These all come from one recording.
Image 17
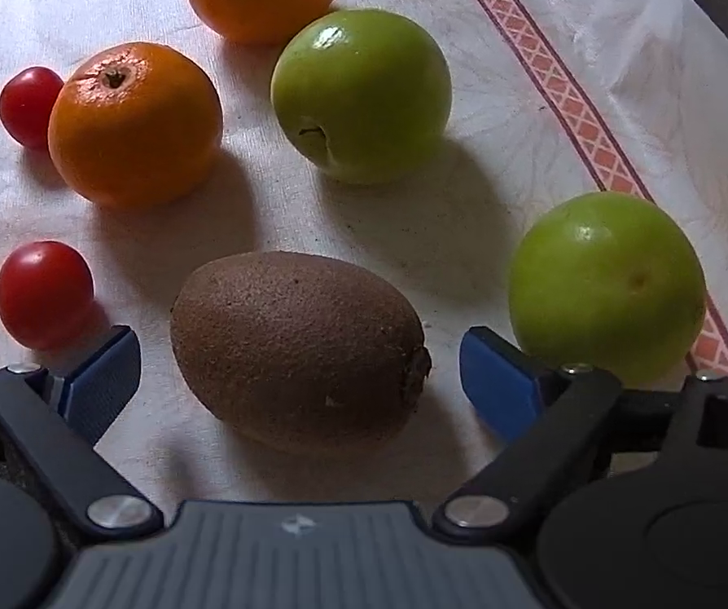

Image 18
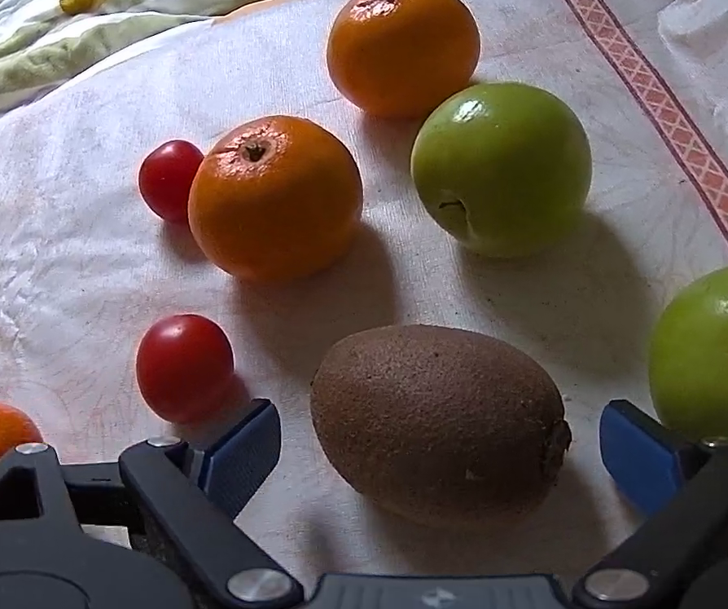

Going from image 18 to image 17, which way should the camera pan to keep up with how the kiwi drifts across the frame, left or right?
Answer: left
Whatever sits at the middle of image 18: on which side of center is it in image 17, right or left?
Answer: left
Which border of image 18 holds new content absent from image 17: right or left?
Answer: left
